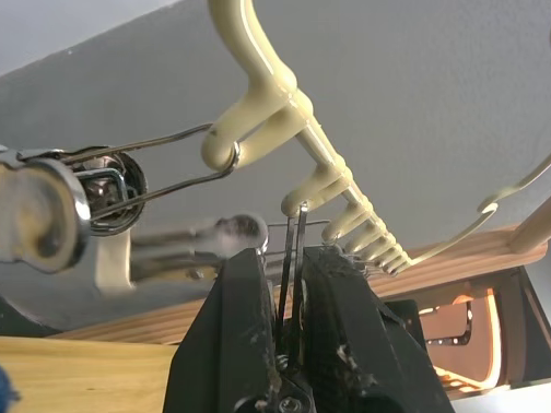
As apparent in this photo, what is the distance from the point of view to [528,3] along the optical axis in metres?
0.67

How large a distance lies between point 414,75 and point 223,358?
0.70 metres

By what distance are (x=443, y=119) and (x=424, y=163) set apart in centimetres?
7.4

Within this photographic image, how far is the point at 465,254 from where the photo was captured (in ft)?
1.63

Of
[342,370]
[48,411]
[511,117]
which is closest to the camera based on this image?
[342,370]

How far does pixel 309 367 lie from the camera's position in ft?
0.25

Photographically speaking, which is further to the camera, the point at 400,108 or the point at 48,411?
the point at 400,108

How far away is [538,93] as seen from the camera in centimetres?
62.8

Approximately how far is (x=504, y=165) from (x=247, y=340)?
64.1 centimetres

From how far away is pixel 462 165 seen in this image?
2.070 ft

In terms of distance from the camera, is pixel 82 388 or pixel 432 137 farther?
pixel 432 137

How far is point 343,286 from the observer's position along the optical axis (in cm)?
7.6

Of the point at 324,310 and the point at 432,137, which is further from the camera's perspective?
the point at 432,137

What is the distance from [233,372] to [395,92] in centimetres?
69.6

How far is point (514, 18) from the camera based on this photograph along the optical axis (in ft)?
2.20

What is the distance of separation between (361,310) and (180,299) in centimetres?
52.9

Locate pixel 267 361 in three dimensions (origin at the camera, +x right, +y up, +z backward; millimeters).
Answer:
(-1, -22, -61)

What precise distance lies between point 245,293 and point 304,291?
0.055ft

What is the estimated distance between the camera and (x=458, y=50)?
68.2 cm

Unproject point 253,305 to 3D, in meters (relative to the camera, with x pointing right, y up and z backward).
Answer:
(-0.004, -0.016, -0.071)

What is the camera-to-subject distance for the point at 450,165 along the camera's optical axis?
25.02 inches

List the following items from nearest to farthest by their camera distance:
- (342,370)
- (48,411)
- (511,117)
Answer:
(342,370) < (48,411) < (511,117)

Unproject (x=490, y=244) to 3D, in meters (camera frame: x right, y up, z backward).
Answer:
(0.237, -0.042, -0.490)
